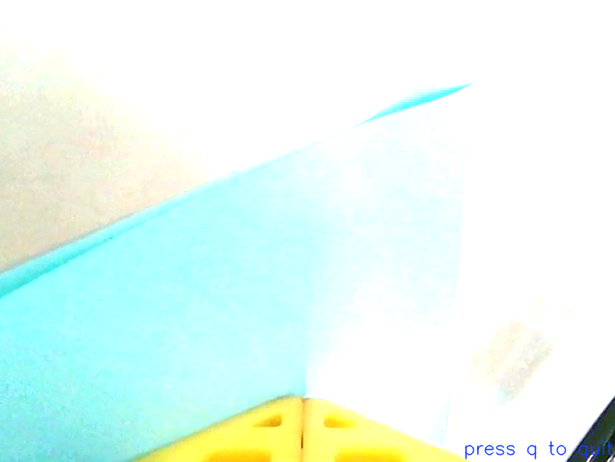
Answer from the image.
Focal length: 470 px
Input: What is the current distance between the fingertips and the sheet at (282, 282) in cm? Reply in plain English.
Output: Distance from the claw tips to the sheet at (282, 282) is estimated at 3.3 cm.
